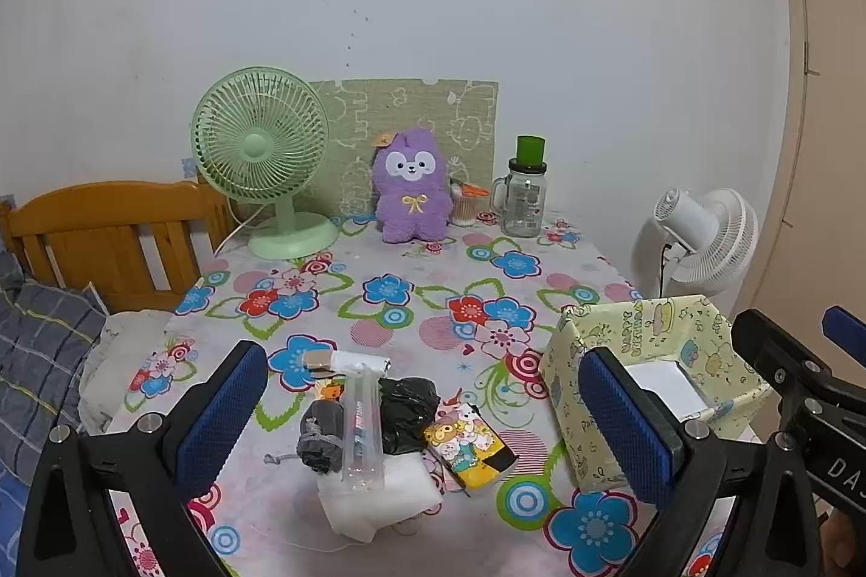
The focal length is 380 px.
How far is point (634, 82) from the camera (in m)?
0.728
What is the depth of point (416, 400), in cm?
30.4
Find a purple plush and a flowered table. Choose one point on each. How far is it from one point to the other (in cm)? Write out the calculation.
Purple plush: at (415, 190), depth ≈ 66.5 cm
Flowered table: at (393, 299), depth ≈ 52.0 cm
Gap in the image plane ≈ 17.3 cm
Depth gap = 66.5 - 52.0 = 14.5 cm
Straight-line distance = √(gap in the image plane² + depth gap²) = √(17.3² + 14.5²) = 22.6 cm
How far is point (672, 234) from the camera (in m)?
0.746
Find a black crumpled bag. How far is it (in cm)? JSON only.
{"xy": [408, 411], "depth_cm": 28.8}
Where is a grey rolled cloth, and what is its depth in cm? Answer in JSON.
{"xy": [323, 439], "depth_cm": 25.5}
